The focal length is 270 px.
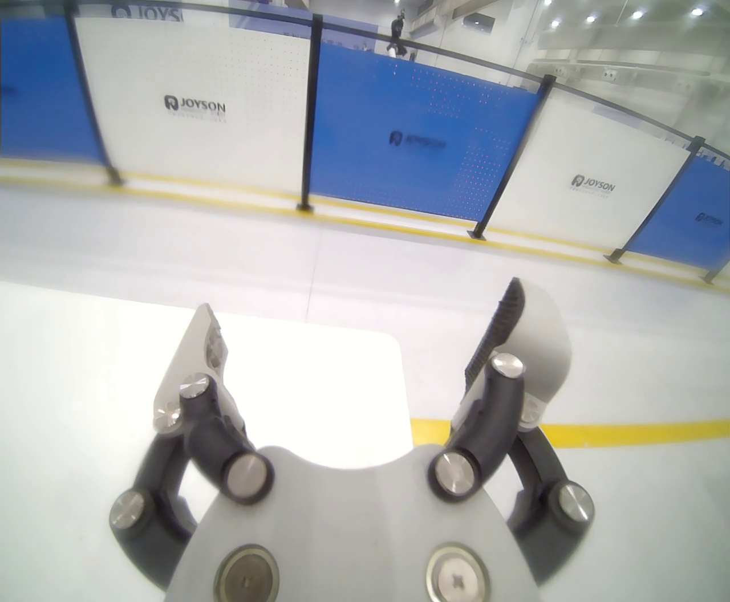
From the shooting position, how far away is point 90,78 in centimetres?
155.3

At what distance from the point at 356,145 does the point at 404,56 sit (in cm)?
56.7

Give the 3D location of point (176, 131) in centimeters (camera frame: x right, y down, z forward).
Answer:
(-121.1, -106.9, 178.0)

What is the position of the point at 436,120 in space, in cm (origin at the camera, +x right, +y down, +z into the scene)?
(51.9, -111.6, 175.3)

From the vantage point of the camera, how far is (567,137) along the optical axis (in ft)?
5.955

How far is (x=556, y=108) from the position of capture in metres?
1.702

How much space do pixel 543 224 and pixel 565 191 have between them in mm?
297

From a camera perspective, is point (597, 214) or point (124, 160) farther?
point (597, 214)

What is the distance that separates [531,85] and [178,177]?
8.263 ft

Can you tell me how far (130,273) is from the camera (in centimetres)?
135.3

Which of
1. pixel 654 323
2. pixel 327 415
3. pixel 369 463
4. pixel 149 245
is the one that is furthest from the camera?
pixel 654 323

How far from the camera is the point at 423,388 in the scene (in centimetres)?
111.0

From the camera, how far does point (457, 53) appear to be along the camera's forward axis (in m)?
1.551

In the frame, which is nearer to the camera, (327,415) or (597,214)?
(327,415)

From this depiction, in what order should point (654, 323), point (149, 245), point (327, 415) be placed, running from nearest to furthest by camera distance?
1. point (327, 415)
2. point (149, 245)
3. point (654, 323)

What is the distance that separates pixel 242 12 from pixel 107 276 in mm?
1585

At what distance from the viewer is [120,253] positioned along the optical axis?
144.4cm

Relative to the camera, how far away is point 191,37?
1.456 meters

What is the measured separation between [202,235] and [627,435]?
237.2 cm

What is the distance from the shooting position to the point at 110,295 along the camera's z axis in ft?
4.060

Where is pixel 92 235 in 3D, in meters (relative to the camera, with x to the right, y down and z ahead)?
(-1.534, -0.316, 1.516)

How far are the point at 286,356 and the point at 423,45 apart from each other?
194.5cm

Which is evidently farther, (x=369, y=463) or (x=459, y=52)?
(x=459, y=52)
